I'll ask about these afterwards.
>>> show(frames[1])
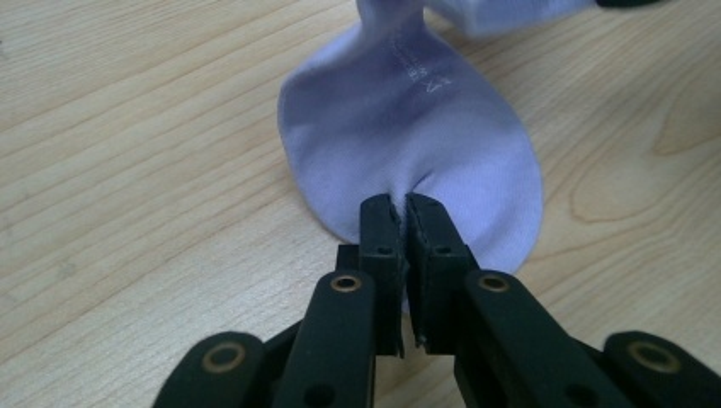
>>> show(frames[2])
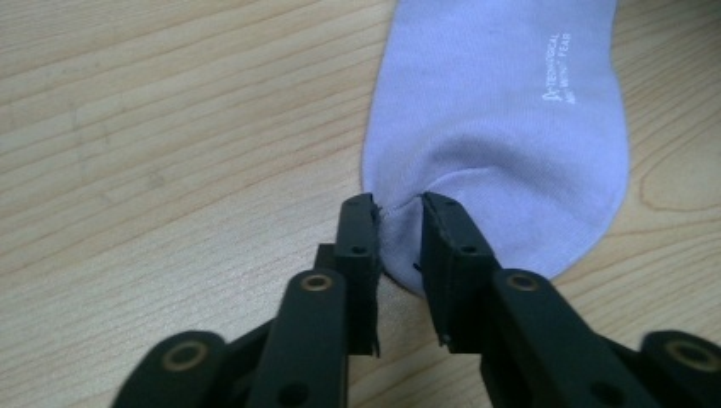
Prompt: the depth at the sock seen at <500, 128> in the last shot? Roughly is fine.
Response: 4 inches.

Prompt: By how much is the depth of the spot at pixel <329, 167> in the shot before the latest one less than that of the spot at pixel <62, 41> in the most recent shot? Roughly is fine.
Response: 1 inch.

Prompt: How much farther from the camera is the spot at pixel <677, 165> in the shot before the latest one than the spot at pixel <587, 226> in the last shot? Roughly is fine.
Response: 1 inch.

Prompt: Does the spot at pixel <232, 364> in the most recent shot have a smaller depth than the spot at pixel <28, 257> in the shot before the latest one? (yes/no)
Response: Yes.

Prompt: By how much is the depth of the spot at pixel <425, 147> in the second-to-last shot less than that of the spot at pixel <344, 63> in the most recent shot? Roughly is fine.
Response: 1 inch.

